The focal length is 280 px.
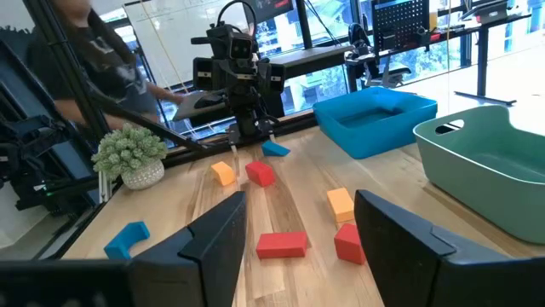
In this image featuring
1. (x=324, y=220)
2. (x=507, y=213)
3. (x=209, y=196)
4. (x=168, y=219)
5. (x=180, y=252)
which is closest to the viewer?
(x=180, y=252)

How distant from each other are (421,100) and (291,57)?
0.754m

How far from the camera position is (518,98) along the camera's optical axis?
282.2cm

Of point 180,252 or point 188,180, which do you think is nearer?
point 180,252

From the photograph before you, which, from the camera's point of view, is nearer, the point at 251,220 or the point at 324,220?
the point at 324,220

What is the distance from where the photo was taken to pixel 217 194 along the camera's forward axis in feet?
1.753

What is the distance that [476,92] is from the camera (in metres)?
3.100

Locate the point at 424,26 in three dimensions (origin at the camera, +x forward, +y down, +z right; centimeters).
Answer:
(235.0, -109.5, 125.7)

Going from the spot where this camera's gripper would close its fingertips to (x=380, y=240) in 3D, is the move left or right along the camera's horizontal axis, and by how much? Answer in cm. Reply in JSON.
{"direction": "right", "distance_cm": 2.1}

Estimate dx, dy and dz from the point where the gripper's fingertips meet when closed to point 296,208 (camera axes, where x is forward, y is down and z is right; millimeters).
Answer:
(322, 66, 19)

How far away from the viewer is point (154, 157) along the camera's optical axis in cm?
62.6

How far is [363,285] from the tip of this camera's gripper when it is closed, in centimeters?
22.0

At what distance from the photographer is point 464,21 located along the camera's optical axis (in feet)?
8.567

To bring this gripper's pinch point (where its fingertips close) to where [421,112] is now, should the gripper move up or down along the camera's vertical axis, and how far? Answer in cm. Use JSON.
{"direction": "up", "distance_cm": 9.7}

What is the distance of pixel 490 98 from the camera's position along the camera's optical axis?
114.34 inches

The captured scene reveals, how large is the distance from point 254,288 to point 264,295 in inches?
0.65

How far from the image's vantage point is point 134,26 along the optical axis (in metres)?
2.778

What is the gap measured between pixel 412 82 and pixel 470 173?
3.561m

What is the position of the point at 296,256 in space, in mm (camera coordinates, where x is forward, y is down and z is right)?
(336, 124, 23)

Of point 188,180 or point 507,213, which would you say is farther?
point 188,180

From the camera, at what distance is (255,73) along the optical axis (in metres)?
0.580

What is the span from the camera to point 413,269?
68mm

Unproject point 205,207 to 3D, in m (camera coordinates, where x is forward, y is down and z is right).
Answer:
(0.496, 0.096, -0.130)

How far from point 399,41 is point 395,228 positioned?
2683mm

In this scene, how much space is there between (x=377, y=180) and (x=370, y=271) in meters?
0.188

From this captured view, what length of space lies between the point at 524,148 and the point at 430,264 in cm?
43.5

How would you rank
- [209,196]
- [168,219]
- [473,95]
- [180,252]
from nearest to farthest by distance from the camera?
[180,252] < [168,219] < [209,196] < [473,95]
